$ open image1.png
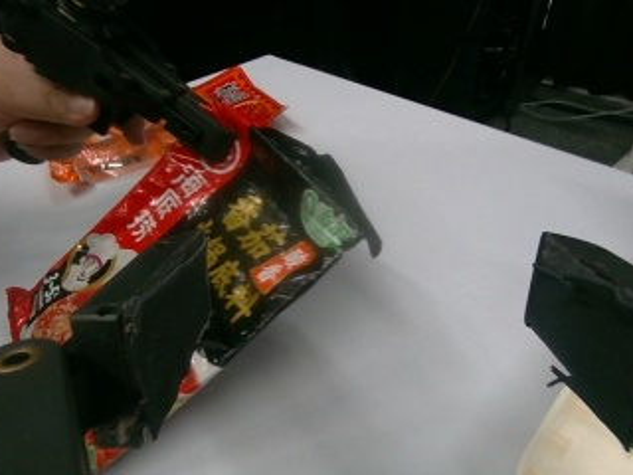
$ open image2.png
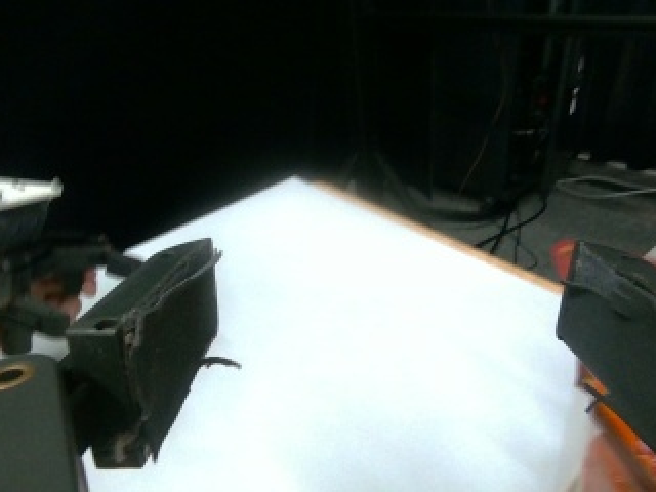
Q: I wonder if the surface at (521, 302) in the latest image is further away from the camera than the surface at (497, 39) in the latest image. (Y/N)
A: N
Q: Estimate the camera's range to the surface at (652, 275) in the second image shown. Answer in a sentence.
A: The distance from the camera to the surface at (652, 275) in the second image shown is 74 millimeters.
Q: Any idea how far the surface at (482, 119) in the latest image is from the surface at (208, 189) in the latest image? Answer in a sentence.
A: The Euclidean distance from the surface at (482, 119) in the latest image to the surface at (208, 189) in the latest image measures 949 millimeters.
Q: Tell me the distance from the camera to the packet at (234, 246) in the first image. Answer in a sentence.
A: Along the camera's viewing axis, the packet at (234, 246) in the first image is 217 millimeters out.
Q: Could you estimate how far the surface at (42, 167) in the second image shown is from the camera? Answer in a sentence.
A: Relative to the camera, the surface at (42, 167) in the second image shown sits at a depth of 1003 millimeters.
